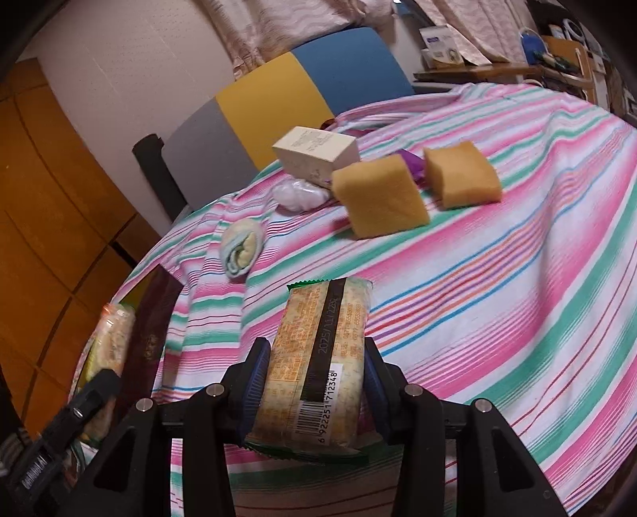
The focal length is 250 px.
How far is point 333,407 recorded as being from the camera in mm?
89

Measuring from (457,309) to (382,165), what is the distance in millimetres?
119

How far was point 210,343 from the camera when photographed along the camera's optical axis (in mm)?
210

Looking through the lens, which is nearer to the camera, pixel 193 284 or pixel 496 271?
pixel 496 271

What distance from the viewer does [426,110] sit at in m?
0.436

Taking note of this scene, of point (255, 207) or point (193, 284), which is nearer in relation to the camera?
point (193, 284)

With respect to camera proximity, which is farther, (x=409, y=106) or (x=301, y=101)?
(x=301, y=101)

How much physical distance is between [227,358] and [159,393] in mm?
93

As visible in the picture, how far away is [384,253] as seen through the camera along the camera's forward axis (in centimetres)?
18.0

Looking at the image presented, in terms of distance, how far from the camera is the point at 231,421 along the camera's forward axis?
0.215 feet

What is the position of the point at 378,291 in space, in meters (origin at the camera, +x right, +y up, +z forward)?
(0.044, -0.009, 0.158)

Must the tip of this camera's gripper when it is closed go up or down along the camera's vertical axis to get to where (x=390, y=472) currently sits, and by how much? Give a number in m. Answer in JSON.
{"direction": "down", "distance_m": 0.053}

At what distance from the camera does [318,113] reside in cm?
79.5

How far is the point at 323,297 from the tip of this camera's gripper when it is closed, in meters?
0.026

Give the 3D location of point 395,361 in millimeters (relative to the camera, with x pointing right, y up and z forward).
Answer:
(44, -45, 120)

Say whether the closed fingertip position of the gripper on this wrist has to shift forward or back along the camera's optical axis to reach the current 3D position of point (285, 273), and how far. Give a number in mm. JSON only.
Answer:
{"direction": "forward", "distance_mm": 91}

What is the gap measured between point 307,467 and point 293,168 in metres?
0.304

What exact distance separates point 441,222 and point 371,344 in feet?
0.414

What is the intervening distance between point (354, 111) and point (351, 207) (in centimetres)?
35.7

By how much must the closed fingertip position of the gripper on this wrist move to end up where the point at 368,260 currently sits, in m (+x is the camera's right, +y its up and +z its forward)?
(0.042, 0.050, 0.054)

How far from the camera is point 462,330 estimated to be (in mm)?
111

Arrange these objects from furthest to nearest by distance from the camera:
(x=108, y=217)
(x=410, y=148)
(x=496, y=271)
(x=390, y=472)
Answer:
(x=108, y=217) > (x=410, y=148) > (x=496, y=271) > (x=390, y=472)

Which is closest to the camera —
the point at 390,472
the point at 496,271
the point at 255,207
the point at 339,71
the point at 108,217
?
the point at 390,472

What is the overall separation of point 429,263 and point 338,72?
3.172 ft

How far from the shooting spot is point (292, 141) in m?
0.267

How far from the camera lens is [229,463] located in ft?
0.386

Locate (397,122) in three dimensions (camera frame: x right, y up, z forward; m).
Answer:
(0.170, 0.312, 0.396)
